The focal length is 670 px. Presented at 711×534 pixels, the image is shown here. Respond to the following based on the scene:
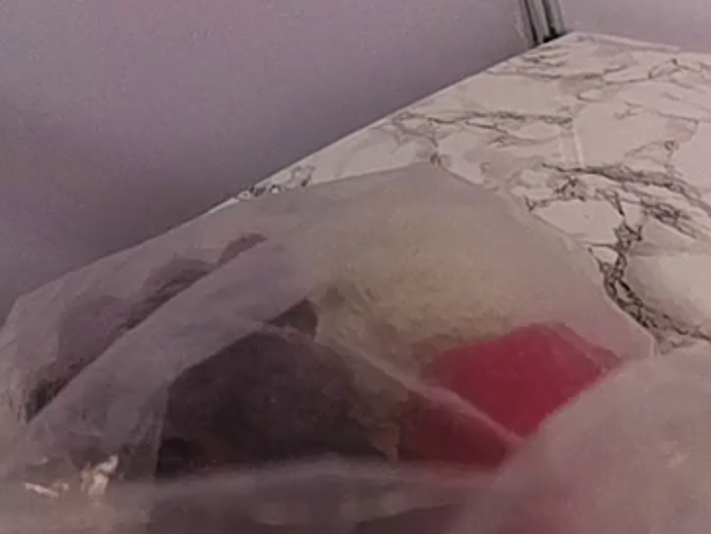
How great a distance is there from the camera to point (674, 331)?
0.824ft

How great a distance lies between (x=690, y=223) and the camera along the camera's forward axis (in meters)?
0.306

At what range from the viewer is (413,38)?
0.650 metres

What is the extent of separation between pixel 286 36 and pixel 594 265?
1.321 feet

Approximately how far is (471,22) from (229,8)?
255 mm

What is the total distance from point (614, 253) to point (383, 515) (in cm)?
18.2

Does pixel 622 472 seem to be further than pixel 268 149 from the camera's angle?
No

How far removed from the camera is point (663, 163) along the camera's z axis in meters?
0.361

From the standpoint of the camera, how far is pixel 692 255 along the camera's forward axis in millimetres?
287

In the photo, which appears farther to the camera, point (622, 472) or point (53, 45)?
point (53, 45)

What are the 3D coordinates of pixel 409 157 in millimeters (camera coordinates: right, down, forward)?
(38, -79, 481)

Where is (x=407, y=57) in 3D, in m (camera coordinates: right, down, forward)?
(0.049, -0.210, 0.654)

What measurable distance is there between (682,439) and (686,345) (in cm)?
5.7

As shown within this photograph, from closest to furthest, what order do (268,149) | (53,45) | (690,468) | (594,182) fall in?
1. (690,468)
2. (594,182)
3. (53,45)
4. (268,149)

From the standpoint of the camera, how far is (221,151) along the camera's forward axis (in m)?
0.607

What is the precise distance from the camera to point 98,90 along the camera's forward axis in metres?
0.541

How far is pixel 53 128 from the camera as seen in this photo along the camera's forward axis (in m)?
0.533

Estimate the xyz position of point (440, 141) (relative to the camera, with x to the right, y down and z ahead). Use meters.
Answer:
(0.061, -0.092, 0.486)

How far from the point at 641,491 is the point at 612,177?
22.7 centimetres

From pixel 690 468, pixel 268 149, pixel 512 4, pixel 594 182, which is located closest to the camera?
pixel 690 468

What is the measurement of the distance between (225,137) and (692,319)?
0.456 metres

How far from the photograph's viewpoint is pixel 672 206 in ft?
1.063

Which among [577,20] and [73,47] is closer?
[73,47]
